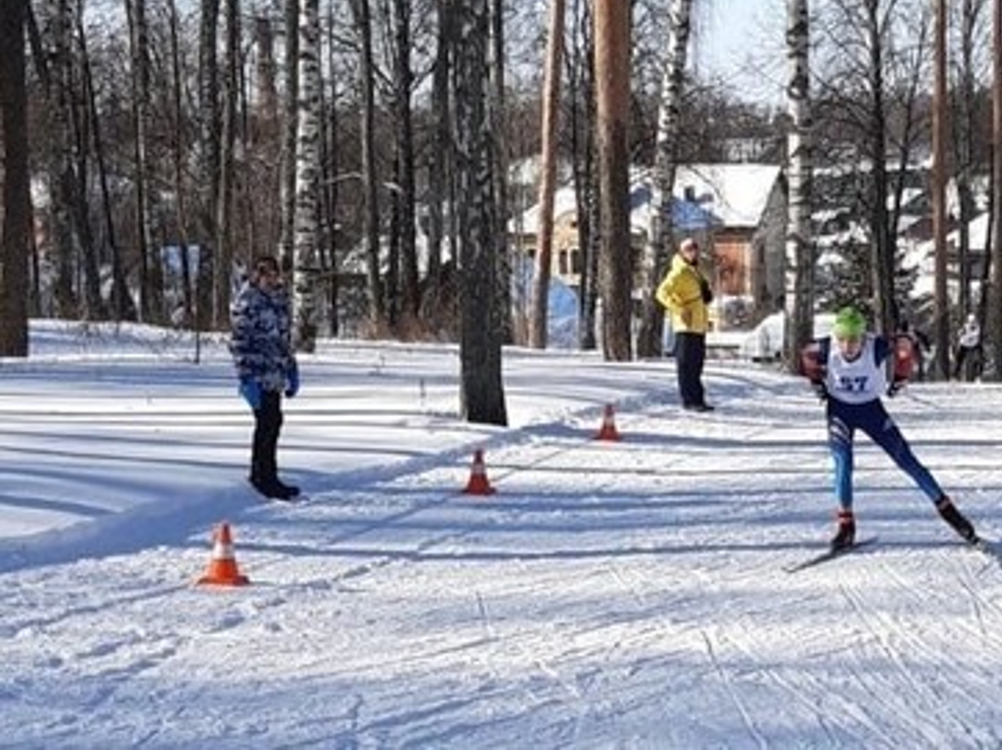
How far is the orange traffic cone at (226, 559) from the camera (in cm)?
896.9
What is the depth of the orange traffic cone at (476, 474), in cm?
1229.7
